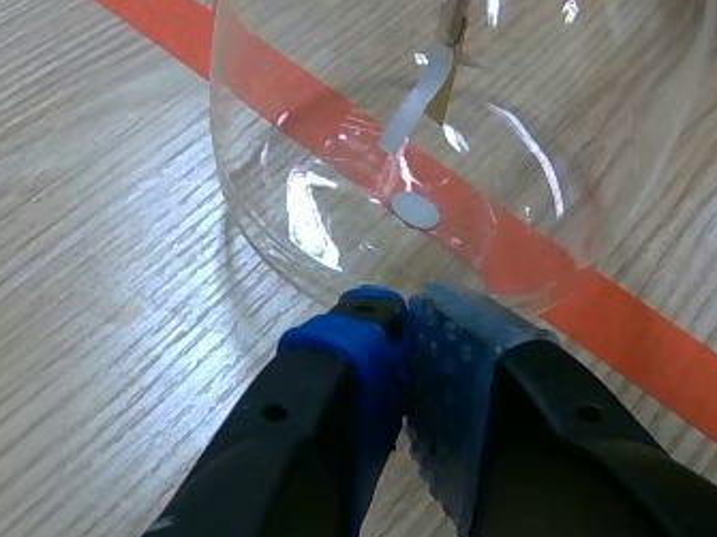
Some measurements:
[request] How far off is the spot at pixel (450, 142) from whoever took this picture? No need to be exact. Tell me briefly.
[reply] That's 8 inches.
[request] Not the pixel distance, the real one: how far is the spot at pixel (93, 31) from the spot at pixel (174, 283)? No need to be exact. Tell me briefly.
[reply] About 3 inches.
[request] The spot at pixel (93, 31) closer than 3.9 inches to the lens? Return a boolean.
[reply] false
